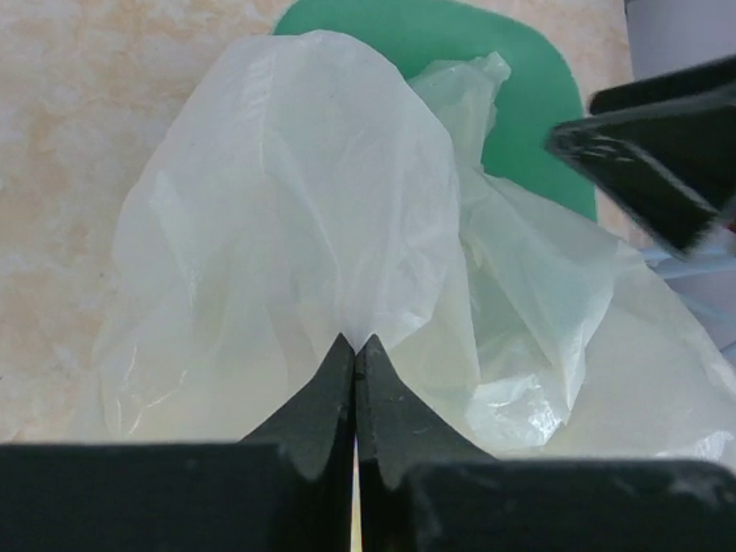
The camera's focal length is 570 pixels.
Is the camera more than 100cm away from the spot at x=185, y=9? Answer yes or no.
No

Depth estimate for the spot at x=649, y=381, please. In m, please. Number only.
0.258

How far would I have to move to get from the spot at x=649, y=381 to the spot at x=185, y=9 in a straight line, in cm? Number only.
46.3

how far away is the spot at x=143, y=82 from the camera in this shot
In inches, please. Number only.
18.4

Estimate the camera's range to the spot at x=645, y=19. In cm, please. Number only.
83.8

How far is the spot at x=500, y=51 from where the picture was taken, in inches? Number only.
13.2

